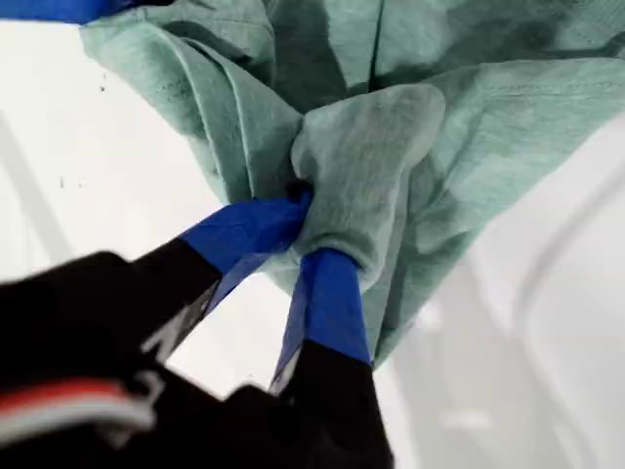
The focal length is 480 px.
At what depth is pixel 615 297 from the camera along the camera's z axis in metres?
0.188

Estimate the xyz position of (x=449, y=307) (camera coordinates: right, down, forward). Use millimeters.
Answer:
(65, 34, 223)

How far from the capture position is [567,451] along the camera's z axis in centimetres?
21.2

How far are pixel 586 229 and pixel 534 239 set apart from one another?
0.062 feet

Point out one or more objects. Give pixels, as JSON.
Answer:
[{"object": "t-shirt", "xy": [469, 147]}]

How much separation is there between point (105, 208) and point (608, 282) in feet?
0.968

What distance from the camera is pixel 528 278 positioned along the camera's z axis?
20.3 centimetres

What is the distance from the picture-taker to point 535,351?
0.208 m

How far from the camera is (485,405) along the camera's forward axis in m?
0.226

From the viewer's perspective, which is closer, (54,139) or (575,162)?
(575,162)

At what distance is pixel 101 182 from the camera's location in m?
0.326

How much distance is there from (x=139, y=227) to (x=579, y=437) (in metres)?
0.270

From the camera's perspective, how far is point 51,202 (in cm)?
36.0

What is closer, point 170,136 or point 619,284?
point 619,284

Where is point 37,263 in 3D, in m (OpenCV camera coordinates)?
(-0.217, 0.023, 0.387)

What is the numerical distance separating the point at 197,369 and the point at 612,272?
24.8 centimetres

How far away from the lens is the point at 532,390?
0.699ft

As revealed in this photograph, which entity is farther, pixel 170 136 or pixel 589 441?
pixel 170 136
